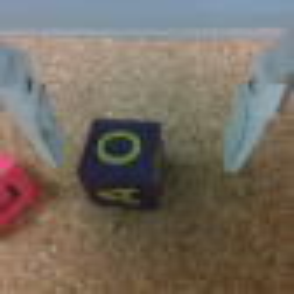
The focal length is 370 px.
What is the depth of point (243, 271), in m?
0.171
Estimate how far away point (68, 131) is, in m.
0.227
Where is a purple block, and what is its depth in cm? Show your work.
Pixel: (120, 166)
Edge pixels: (120, 120), (120, 204)
Size in the image = 204 - 120 = 84 px
Real size: about 4.2 cm
Depth = focal length * real size / size in the image = 370 * 4.2 / 84 = 18.5 cm
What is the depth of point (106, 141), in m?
0.179
